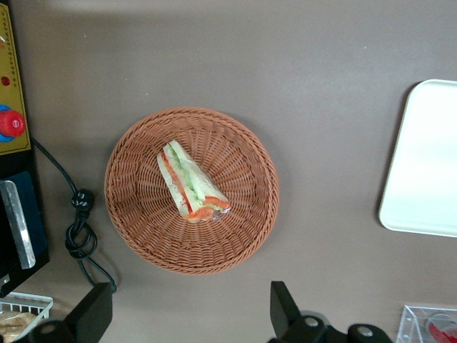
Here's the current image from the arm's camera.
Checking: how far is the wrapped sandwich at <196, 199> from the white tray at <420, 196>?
About 405 millimetres
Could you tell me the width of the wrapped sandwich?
About 63 millimetres
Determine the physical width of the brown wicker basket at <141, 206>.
About 290 millimetres
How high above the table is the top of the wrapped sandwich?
About 130 millimetres
